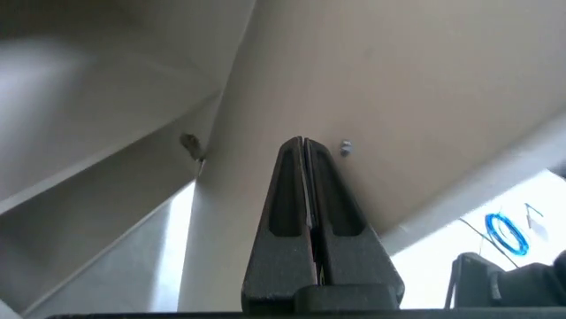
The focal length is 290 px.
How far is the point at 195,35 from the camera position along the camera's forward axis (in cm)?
46.3

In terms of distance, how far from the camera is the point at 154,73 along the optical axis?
1.406ft

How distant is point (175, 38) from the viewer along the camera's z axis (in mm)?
487

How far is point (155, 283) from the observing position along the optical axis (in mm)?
636

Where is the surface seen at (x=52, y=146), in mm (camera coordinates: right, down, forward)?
(-224, -16, 277)

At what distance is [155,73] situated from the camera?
0.43 m

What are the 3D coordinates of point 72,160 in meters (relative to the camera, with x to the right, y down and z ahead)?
(-0.205, -0.003, 0.278)

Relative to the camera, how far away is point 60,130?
0.953 ft

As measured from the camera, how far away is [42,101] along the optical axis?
30.5cm

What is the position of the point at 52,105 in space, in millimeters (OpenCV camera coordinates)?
(-248, -63, 307)

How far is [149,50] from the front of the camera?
465 millimetres

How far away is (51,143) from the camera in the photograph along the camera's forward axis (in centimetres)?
27.8
